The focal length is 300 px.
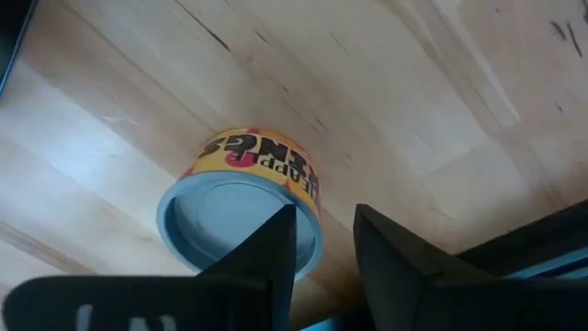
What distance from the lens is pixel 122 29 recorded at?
0.109m

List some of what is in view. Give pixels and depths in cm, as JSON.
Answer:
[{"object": "yellow pineapple can", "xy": [240, 207], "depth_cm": 12.0}]

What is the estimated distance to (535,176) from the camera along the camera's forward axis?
0.131 m

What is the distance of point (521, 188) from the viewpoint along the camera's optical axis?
0.134 m

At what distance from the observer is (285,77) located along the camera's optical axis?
11.4 cm

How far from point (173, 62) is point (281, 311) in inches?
3.82

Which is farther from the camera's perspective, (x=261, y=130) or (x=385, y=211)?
(x=385, y=211)

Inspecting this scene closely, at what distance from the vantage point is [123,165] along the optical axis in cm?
14.5

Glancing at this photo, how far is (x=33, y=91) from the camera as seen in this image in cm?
12.6

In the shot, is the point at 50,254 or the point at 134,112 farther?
the point at 50,254

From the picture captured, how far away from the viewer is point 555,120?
11.6 cm

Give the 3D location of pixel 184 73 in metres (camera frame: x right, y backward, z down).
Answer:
(-0.044, -0.116, -0.037)

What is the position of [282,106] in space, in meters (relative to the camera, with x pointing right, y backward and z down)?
(-0.006, -0.121, -0.025)

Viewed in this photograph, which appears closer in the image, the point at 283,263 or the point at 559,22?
the point at 283,263

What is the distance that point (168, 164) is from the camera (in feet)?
0.465

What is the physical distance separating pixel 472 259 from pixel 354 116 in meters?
0.103

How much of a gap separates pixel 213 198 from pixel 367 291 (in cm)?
6.6

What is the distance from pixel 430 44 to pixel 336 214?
0.282 feet
